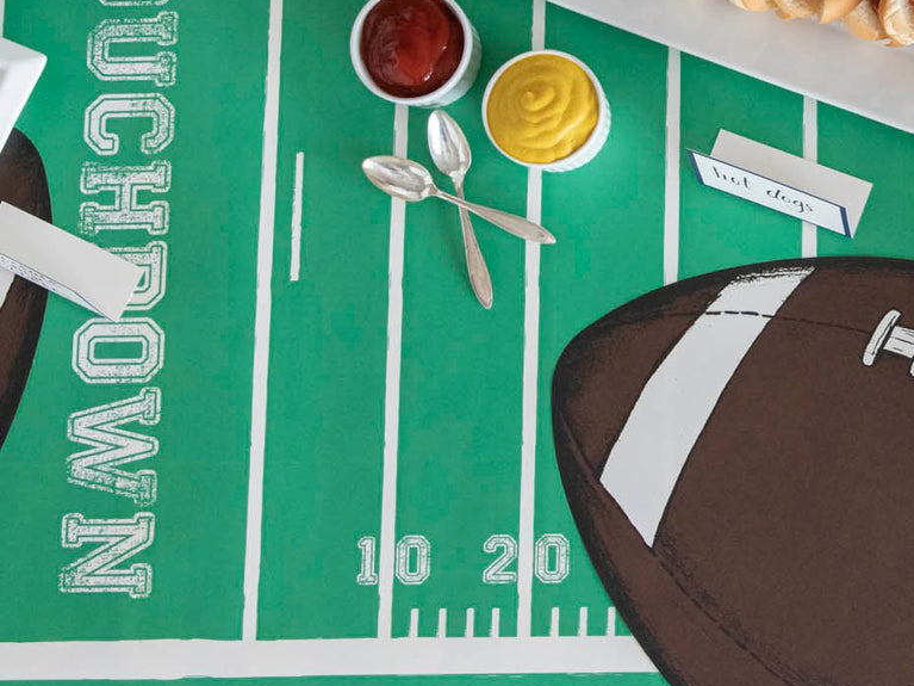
**Question:** Estimate the physical length of the silver spoon near (x=457, y=171) from the picture. Answer in a sentence.
**Answer:** I make the silver spoon near (x=457, y=171) about 109 millimetres.

**Question:** Tell me the distance from the camera to the white ramekin of ketchup near (x=415, y=45). Tell me briefly.
**Answer:** About 1029 millimetres from the camera.

